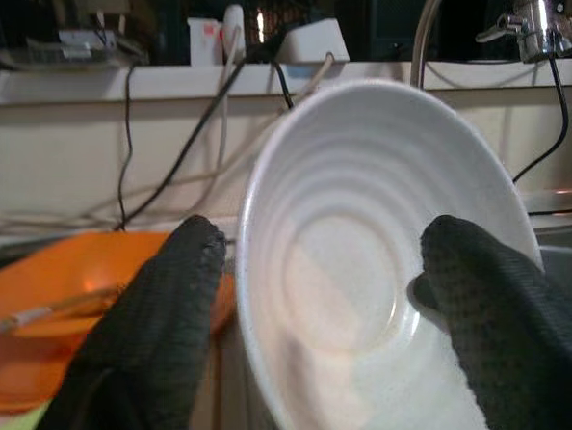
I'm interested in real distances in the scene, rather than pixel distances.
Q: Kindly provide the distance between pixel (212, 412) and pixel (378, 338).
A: Estimated: 16.5 cm.
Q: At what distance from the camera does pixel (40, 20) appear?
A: Its depth is about 54.6 cm.
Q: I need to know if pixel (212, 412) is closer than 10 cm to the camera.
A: No
